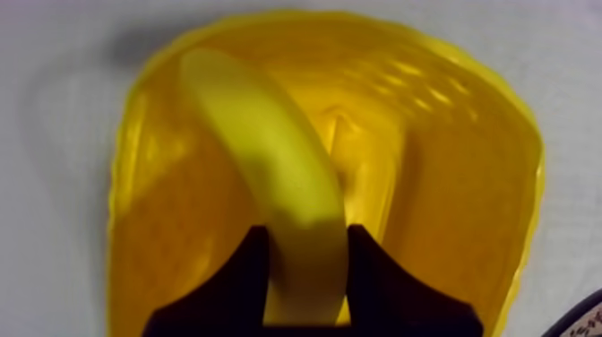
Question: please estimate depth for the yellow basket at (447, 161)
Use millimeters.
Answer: 195

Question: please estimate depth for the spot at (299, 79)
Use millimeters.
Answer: 210

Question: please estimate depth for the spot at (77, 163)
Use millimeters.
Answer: 261

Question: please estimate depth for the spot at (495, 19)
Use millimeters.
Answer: 238

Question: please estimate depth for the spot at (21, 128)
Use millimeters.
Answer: 264

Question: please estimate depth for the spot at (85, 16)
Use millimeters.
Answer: 256

